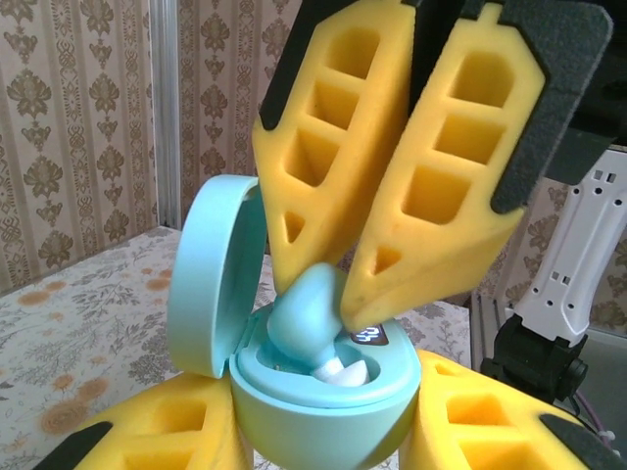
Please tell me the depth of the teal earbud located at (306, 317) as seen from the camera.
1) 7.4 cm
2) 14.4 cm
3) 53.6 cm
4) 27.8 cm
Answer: 1
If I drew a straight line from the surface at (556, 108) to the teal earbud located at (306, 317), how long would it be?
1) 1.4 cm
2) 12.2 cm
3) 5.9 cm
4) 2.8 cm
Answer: 3
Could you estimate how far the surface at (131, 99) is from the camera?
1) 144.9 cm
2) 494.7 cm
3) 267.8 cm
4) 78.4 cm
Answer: 4
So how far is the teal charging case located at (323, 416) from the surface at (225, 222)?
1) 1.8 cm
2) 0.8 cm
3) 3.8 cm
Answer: 3
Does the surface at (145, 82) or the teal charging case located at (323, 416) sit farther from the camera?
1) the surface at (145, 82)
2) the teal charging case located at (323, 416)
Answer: 1
